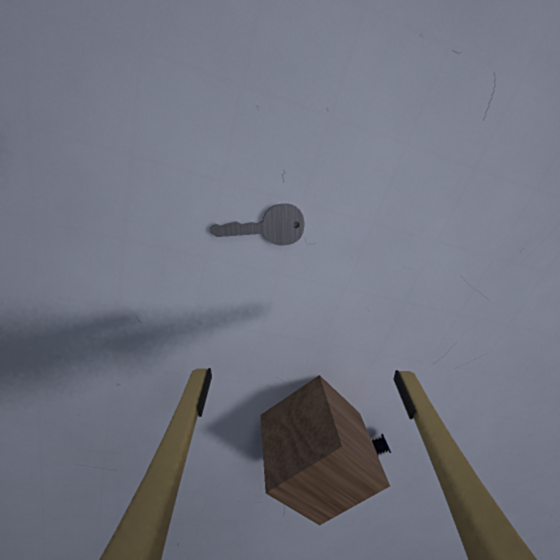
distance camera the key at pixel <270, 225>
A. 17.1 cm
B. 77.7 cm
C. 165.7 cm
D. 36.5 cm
A.

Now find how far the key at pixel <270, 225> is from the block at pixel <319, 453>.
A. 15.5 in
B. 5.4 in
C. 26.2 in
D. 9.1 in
B.

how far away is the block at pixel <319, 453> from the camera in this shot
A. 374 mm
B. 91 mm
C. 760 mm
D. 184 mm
D.

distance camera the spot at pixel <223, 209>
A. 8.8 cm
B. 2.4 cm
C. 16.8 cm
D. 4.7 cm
C.

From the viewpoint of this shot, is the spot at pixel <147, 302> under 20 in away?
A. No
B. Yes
B.

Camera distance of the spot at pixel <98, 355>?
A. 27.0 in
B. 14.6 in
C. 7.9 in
C.

